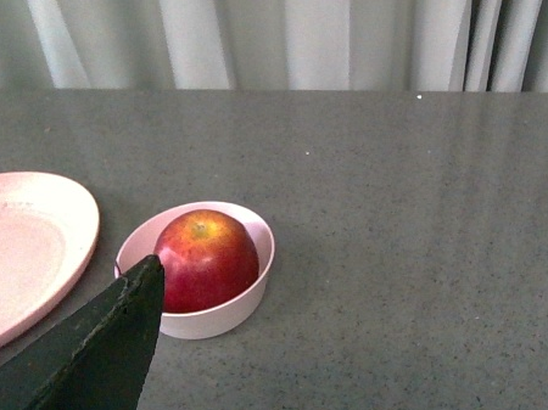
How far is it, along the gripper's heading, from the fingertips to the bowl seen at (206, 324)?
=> About 6.5 in along the axis.
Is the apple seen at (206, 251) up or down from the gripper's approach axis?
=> For pointing at the apple seen at (206, 251), the required vertical shift in the end effector's frame is down.
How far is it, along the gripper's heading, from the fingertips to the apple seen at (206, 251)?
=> About 7.2 in along the axis.
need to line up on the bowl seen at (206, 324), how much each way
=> 3.7 in to the left and 8.1 in down should do it.
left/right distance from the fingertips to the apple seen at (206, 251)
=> 3.5 in to the left, approximately.
